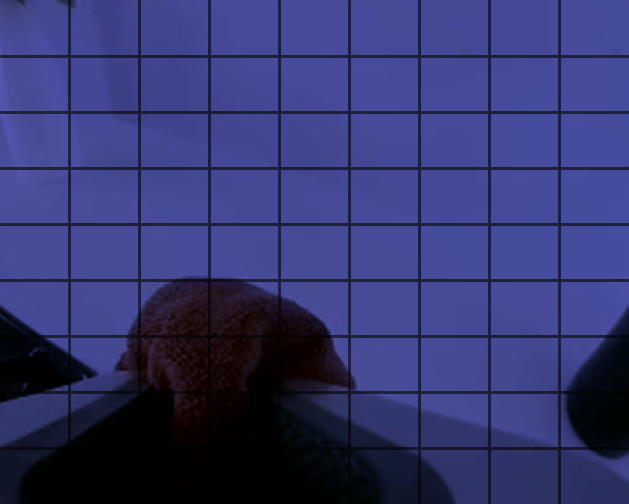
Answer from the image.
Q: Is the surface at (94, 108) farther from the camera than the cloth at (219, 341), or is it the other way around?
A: the surface at (94, 108)
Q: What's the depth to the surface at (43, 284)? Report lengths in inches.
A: ~9.5 inches
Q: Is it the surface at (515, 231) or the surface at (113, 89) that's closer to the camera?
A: the surface at (515, 231)
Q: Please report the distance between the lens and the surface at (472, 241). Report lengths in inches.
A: ~15.0 inches
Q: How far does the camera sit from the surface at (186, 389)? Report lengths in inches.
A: ~3.5 inches
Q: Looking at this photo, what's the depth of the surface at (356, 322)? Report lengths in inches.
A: ~10.8 inches
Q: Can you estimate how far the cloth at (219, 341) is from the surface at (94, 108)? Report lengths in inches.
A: ~56.7 inches
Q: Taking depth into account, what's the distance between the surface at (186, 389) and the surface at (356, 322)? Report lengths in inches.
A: ~7.7 inches
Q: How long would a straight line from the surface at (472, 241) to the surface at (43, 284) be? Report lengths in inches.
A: ~16.1 inches
